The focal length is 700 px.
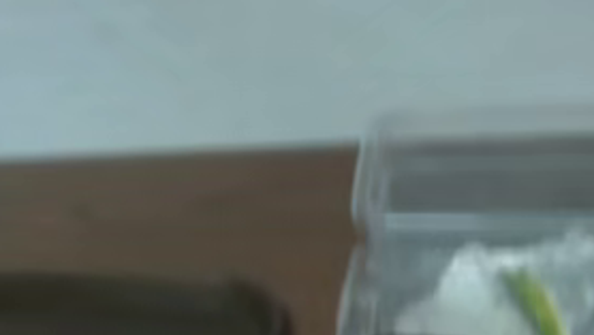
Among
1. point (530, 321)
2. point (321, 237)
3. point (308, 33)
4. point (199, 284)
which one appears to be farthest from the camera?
point (308, 33)

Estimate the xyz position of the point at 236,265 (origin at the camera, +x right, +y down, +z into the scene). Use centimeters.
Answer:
(-4.0, 6.5, 45.4)

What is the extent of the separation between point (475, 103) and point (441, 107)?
0.03 metres

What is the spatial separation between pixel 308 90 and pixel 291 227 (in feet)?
0.50

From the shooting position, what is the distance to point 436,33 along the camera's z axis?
1.871ft

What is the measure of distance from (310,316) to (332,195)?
154mm

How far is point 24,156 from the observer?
25.64 inches

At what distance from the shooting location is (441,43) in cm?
57.3

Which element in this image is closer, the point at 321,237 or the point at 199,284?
the point at 199,284

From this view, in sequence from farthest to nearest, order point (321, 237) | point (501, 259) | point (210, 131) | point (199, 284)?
1. point (210, 131)
2. point (321, 237)
3. point (199, 284)
4. point (501, 259)

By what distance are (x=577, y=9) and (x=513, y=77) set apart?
7.1cm

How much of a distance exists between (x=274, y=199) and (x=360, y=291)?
14.8cm

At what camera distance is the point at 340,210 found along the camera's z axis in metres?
0.51

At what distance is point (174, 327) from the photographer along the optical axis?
395 millimetres

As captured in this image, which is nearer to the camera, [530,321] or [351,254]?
[530,321]

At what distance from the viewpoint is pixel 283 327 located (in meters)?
0.39

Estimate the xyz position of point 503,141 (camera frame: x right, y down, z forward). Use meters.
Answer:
(0.116, -0.014, 0.388)

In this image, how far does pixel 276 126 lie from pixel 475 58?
17.8 cm

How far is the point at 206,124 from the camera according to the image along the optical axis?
0.62 meters

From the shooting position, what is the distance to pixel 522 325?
0.32m

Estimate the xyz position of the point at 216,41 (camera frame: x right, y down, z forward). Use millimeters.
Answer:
(-66, -103, 591)

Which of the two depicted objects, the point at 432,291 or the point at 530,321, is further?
the point at 432,291

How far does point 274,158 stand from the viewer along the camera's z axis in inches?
23.70
